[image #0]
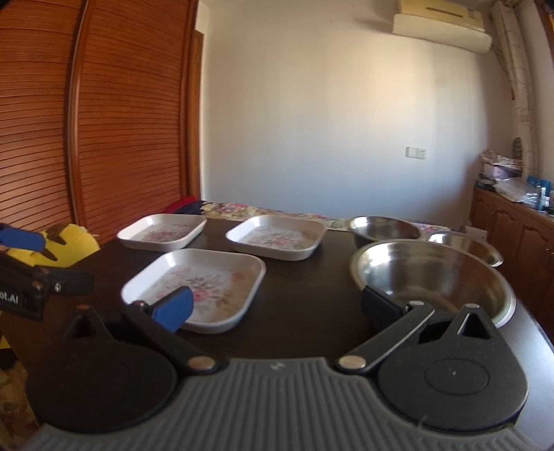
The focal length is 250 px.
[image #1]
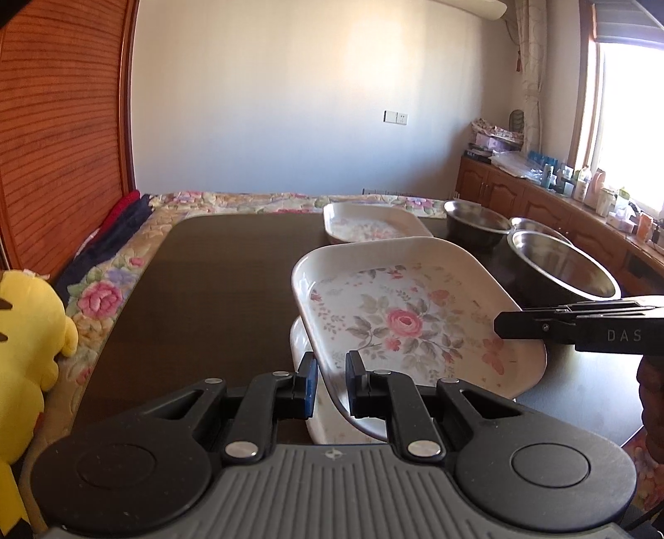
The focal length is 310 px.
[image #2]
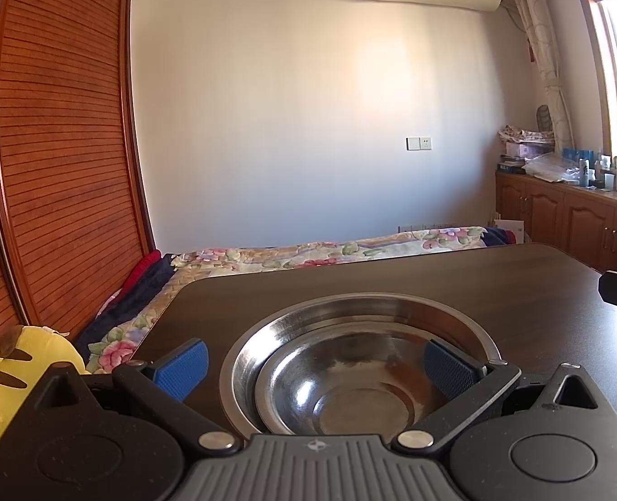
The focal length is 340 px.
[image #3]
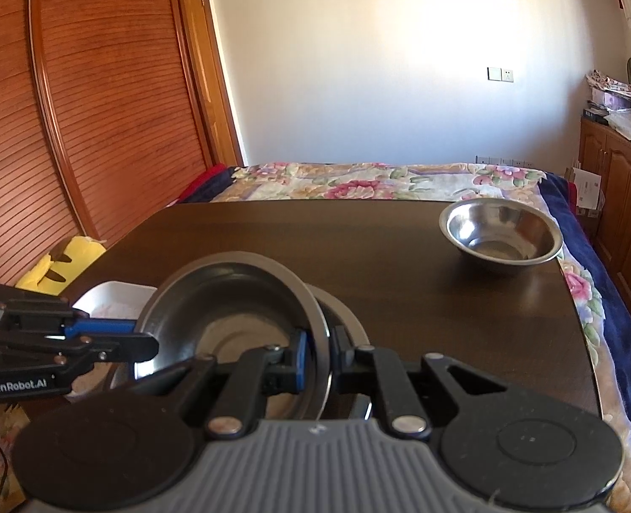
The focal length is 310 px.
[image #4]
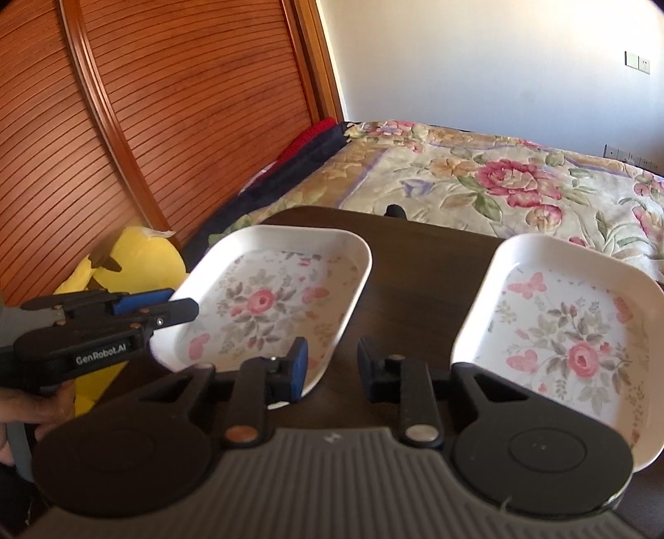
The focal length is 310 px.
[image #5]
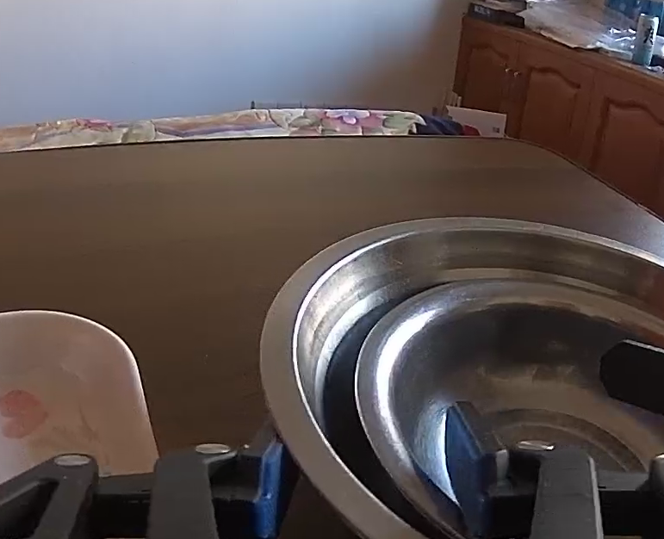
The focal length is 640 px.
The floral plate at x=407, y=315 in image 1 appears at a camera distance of 19.8 cm.
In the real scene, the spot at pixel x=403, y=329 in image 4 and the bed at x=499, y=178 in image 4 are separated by 75.1 cm, point to point.
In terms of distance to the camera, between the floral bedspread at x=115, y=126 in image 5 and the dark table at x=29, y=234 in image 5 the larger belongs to the floral bedspread.
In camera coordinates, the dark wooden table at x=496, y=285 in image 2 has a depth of 40.1 cm.
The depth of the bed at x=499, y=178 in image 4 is 73.5 cm.
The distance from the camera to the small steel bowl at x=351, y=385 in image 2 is 22.4 cm.
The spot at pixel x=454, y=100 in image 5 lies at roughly 217.3 cm from the camera.
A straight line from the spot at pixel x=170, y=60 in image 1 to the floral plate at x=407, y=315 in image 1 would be 218.4 cm long.
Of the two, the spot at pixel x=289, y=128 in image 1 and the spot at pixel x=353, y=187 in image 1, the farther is the spot at pixel x=353, y=187 in image 1.
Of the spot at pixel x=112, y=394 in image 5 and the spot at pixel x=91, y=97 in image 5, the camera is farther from the spot at pixel x=91, y=97 in image 5.
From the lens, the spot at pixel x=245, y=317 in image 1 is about 25.8 cm away.
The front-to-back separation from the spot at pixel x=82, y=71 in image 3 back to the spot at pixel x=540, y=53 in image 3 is 51.4 cm.
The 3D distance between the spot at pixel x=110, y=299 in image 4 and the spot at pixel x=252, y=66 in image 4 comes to 81.0 cm.
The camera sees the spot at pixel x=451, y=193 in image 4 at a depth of 71.7 cm.
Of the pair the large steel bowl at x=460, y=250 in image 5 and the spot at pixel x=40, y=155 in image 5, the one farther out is the spot at pixel x=40, y=155 in image 5.
